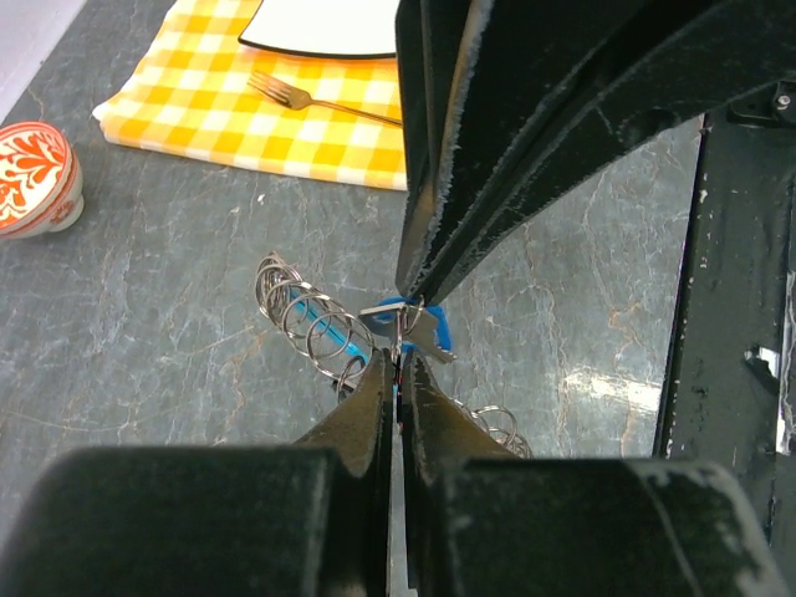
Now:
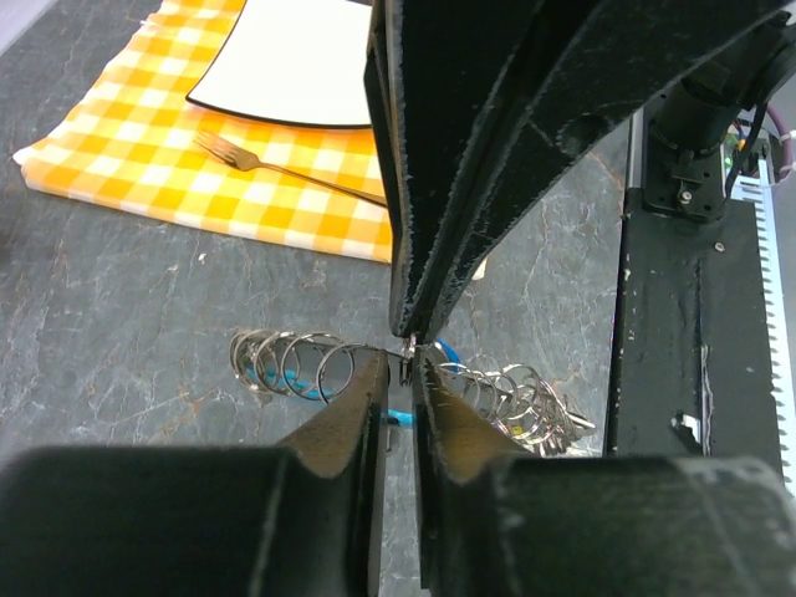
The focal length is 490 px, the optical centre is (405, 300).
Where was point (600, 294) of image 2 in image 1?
[669, 218]
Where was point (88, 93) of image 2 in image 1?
[153, 45]
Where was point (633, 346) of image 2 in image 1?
[705, 274]
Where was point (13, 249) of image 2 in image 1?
[99, 199]
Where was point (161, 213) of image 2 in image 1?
[221, 157]
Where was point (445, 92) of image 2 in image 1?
moved
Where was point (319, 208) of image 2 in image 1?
[369, 142]
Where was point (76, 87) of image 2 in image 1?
[142, 40]
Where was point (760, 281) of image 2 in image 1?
out of view
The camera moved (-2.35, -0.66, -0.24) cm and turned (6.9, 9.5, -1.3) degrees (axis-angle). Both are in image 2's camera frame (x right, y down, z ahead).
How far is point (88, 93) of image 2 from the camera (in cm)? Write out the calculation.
Same point in image 1: (153, 45)
Lens distortion: small
Without the rotation = (153, 45) rotated by (-6.9, -9.5, 1.3) degrees = (64, 88)
Disparity in x = 64 − 88 = -24 px
Pixels from centre = 64 − 405 = -341 px
Depth = (focal length × move right − pixels from centre × move ahead) ÷ disparity = (490 × (-2.35) − (-341) × (-0.24)) ÷ (-24) = (-1151.5 − 81.84) ÷ (-24) = -1233.34 ÷ (-24) = 51.4 cm
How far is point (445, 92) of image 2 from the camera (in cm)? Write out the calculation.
Same point in image 1: it moved, so can't triangulate
Depth ≈ 7.8 cm
